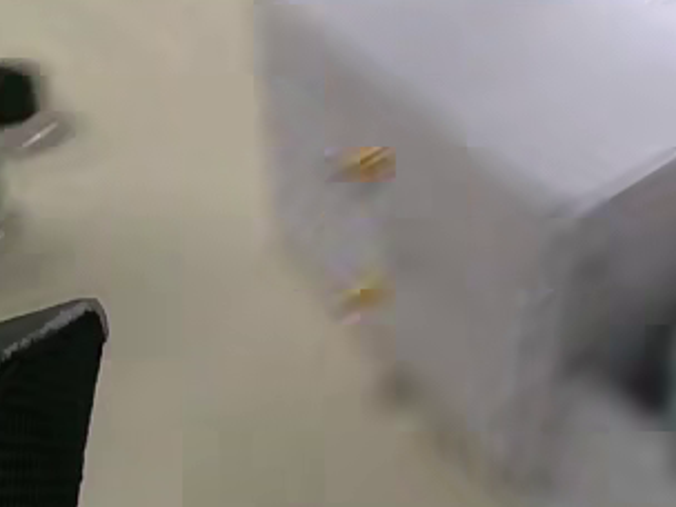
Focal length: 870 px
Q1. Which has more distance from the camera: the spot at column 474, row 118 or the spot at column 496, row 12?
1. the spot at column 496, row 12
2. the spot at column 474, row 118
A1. 1

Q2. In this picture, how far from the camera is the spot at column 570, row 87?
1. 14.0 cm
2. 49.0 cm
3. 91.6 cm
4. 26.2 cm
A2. 4

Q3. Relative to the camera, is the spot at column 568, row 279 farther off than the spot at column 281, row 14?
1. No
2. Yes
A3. 1

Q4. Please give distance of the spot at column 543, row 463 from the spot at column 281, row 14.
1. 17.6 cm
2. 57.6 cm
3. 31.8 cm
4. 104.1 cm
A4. 1

